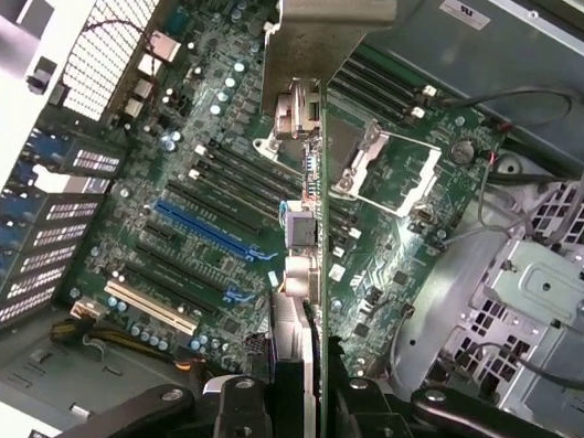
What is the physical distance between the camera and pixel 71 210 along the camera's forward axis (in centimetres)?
31.3

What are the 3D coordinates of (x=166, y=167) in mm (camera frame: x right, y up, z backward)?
(-110, 45, -375)

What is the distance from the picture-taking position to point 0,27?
0.372 meters

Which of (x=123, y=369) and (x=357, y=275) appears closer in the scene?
(x=123, y=369)

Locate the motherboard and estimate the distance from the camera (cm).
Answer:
(192, 121), 37.4 cm

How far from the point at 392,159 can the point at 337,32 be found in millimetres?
303

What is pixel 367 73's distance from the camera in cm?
38.1

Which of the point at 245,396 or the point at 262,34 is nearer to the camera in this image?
the point at 245,396

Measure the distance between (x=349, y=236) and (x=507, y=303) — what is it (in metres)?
0.131

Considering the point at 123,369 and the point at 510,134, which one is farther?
the point at 510,134

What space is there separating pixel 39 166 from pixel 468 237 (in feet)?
1.171

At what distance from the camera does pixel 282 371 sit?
11.8cm

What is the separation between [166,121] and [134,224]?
94mm

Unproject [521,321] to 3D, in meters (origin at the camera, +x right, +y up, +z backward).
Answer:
(0.183, -0.082, -0.353)

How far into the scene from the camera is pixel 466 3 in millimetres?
268

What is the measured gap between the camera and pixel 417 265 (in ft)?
1.300

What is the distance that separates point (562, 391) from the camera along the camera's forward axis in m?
0.329

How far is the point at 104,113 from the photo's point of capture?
334 mm
